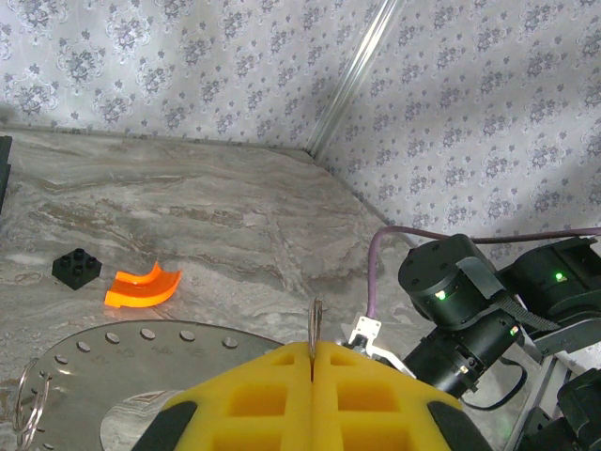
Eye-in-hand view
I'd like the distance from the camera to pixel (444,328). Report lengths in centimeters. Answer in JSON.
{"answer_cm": 33}
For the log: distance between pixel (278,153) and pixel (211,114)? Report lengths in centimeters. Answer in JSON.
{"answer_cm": 19}
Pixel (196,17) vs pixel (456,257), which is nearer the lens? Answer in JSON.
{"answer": "pixel (456,257)"}
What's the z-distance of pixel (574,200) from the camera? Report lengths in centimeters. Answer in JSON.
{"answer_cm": 68}
